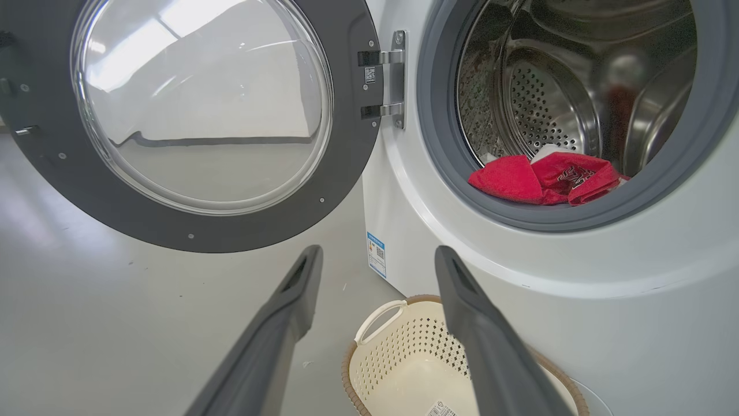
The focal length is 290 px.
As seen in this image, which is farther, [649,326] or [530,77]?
[530,77]

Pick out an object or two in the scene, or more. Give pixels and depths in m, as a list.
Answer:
- metal hinge (392, 81): 0.439 m
- steel drum (548, 98): 0.607 m

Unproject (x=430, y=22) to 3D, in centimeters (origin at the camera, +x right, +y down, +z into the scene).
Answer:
(8.2, -27.4, 36.7)

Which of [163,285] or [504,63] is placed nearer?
[504,63]

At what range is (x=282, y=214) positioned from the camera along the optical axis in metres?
0.458

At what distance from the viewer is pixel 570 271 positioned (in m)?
0.340

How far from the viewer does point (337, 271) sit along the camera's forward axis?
78.3 cm

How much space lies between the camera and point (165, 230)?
39.1cm

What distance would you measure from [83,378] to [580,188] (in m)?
0.938

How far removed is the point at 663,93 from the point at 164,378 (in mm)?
1046

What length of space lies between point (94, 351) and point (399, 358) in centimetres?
66.3

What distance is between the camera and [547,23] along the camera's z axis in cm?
55.1

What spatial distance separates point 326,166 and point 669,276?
0.426 metres

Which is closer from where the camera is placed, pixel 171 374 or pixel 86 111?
pixel 86 111

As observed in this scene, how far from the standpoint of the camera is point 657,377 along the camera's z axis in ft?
0.930

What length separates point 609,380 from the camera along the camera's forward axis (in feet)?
1.078

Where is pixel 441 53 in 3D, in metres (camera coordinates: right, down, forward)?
(0.103, -0.248, 0.391)

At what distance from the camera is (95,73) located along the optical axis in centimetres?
28.2
